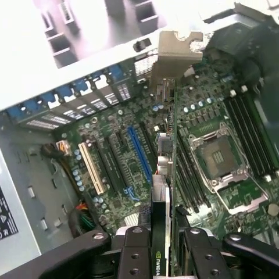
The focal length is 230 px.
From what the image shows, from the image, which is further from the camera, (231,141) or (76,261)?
(231,141)

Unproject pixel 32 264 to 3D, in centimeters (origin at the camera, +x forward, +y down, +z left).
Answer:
(7.9, 4.3, 3.6)

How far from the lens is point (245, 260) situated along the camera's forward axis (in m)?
0.089

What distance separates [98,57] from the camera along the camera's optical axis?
23.2 centimetres

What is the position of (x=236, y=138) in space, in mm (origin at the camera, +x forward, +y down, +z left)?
(370, -2, -160)

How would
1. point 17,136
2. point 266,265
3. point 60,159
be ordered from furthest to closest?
point 60,159 → point 17,136 → point 266,265

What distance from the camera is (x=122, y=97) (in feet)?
1.159

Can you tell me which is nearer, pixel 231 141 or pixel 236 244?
pixel 236 244

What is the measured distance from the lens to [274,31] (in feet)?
0.816

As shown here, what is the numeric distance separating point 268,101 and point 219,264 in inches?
12.79

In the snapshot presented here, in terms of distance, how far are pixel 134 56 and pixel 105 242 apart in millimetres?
188

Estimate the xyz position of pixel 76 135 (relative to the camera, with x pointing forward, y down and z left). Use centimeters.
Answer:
(38.2, -0.7, 10.2)

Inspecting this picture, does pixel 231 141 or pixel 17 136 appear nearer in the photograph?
pixel 17 136

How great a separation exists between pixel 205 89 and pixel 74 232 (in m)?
0.294

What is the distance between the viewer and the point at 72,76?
232 mm

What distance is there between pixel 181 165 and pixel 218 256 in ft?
0.960

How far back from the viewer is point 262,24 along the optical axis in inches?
9.66

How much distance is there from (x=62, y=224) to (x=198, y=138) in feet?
0.784

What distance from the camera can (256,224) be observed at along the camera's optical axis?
363mm

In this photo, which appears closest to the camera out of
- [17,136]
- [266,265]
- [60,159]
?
[266,265]

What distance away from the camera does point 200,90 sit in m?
0.377

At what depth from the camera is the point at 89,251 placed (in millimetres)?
89
